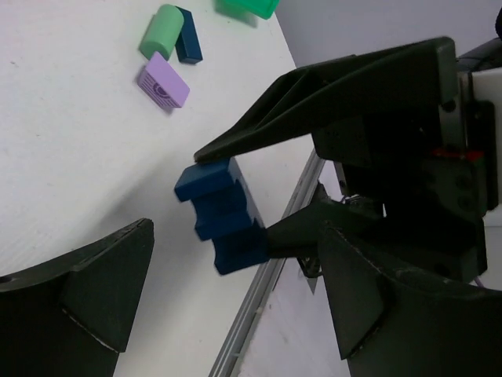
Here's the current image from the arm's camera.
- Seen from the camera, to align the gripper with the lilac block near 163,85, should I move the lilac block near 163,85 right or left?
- right
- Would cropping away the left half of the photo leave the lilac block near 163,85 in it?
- no
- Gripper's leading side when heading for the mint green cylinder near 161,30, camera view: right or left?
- left
